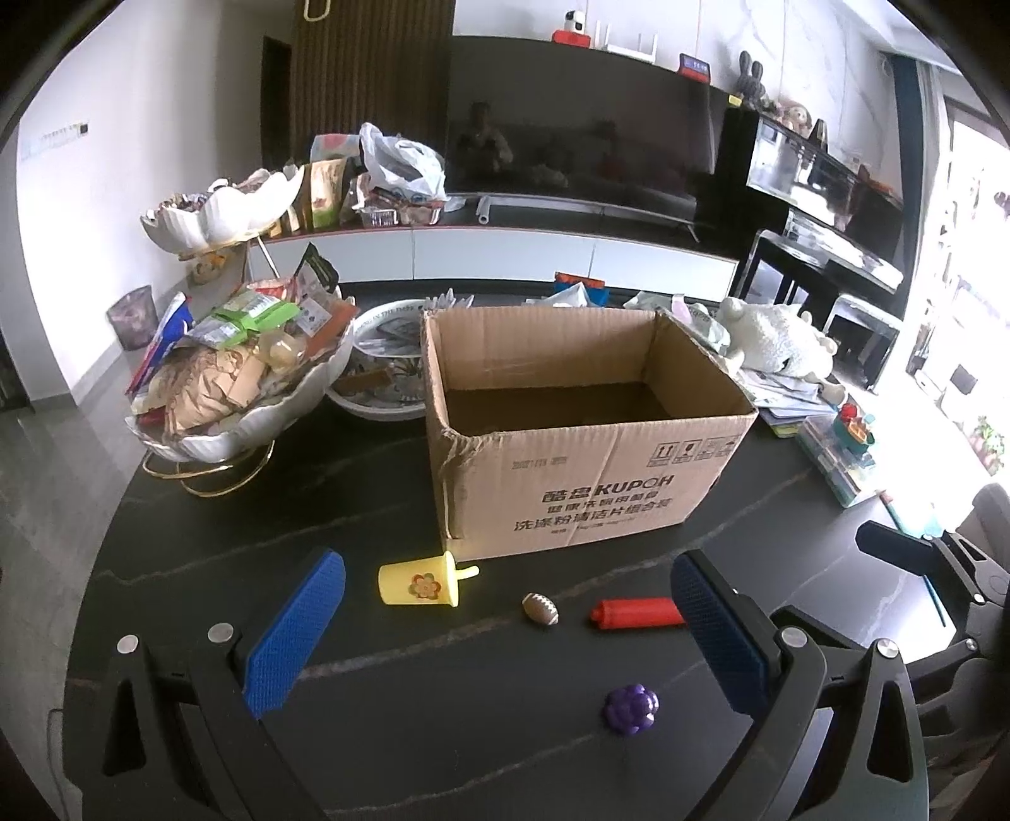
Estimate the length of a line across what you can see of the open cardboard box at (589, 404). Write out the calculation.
Physical span ≈ 20.5 cm
Endpoints: (579, 307), (603, 540)
Span in pixels = √((603 − 579)² + (540 − 307)²) = 234 px
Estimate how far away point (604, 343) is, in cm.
34.5
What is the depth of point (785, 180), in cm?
116.6
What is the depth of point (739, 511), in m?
0.371
